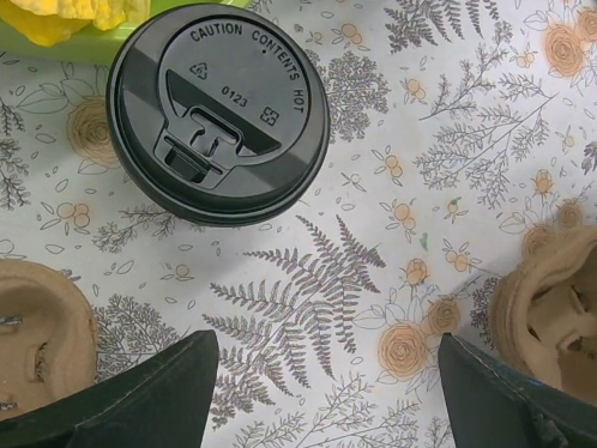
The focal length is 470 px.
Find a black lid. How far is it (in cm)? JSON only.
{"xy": [217, 106], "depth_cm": 18.1}
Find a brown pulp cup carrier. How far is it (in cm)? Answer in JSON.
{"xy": [25, 321], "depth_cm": 25.2}
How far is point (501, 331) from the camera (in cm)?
27.5
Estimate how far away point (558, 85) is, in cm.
38.9
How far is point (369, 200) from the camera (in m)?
0.329
